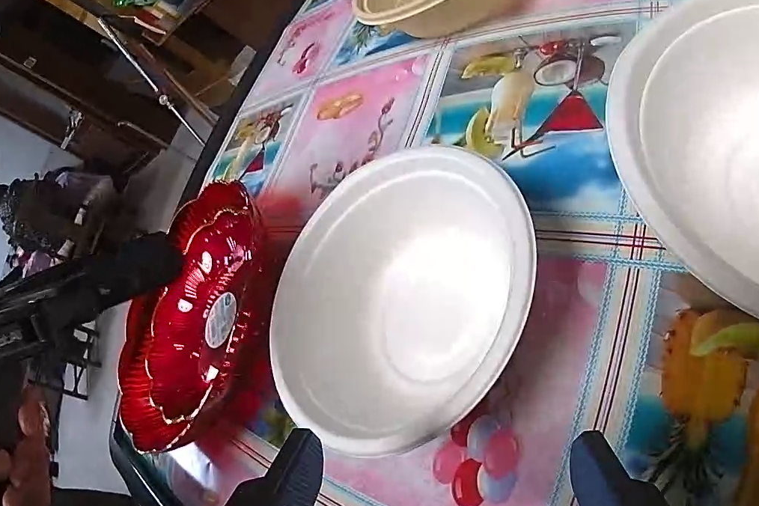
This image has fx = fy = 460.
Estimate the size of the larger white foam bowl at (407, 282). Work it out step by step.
Physical span ≈ 12.8 cm
Opposite edges: (342, 451), (462, 150)
Span in the image = √((462 - 342)² + (451 - 150)²) = 324 px
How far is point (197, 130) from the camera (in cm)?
205.4
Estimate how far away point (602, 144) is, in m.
0.199
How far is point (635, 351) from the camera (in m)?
0.165
